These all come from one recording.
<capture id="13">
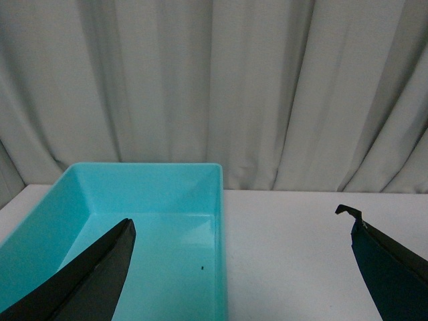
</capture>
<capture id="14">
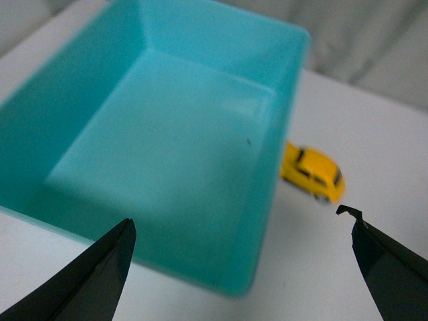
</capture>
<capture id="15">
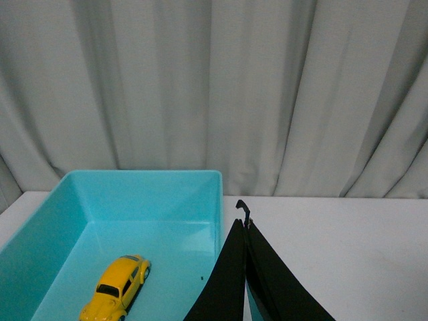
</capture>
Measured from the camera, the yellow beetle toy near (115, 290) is 30.9 cm away.
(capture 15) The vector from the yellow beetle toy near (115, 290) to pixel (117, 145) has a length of 24.0 cm.
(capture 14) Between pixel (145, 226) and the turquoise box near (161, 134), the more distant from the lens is the turquoise box near (161, 134).
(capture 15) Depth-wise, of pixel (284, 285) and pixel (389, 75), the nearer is pixel (284, 285).
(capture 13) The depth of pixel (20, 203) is 49.5 cm.
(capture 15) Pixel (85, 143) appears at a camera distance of 44.5 cm.
